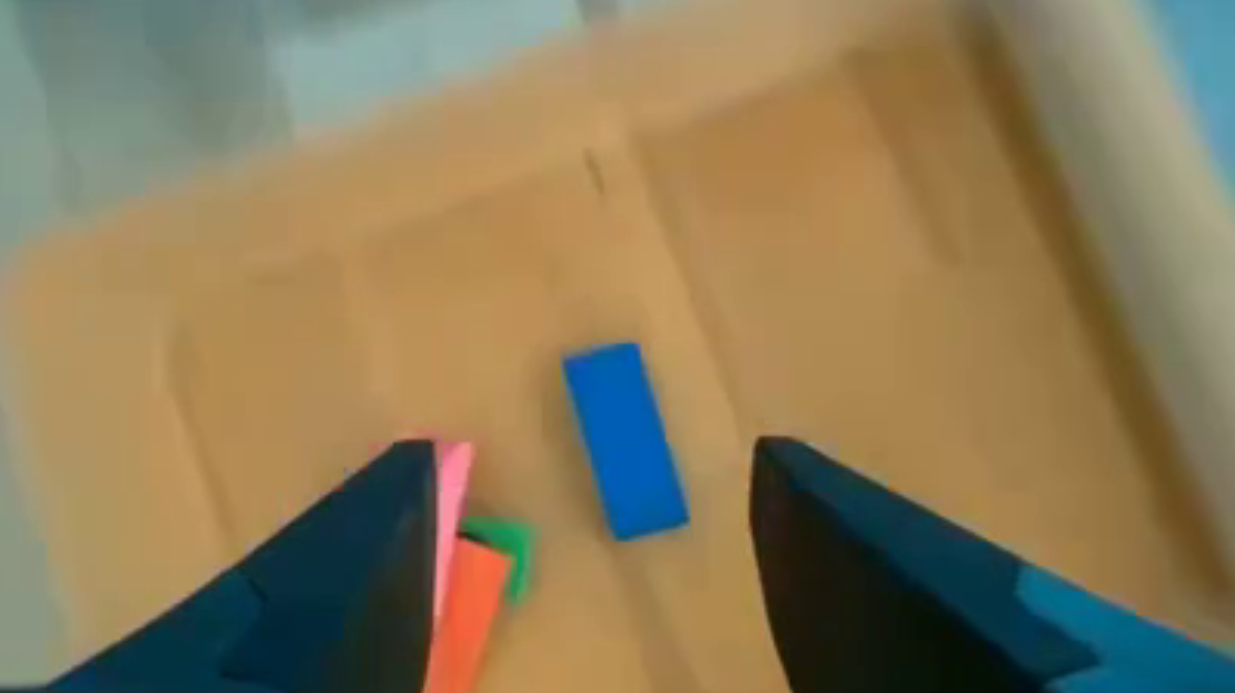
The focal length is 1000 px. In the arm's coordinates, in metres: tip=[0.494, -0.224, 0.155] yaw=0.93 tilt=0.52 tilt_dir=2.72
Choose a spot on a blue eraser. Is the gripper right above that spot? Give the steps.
Blue eraser: at (623, 437)
Going straight down, the gripper lands at: (625, 465)
Offset right in the picture: about 0.000 m
Offset up in the picture: about 0.007 m
Picture right, in the arm's axes = (cos(yaw), sin(yaw)) = (cos(0.93), sin(0.93)) = (0.598, 0.802)
Picture up, in the arm's axes = (-sin(yaw), cos(yaw)) = (-0.802, 0.598)
Move = offset right * picture right + offset up * picture up = 0.000 * (0.598, 0.802) + 0.007 * (-0.802, 0.598) = (-0.006, 0.004) m
Goal = tip + move = (0.494, -0.224) + (-0.006, 0.004) = (0.488, -0.220) m
Length of the move = sqrt((-0.006)^2 + 0.004^2) = 0.007 m
Lined up (within 0.02 m)? 0.007 < 0.02, so yes
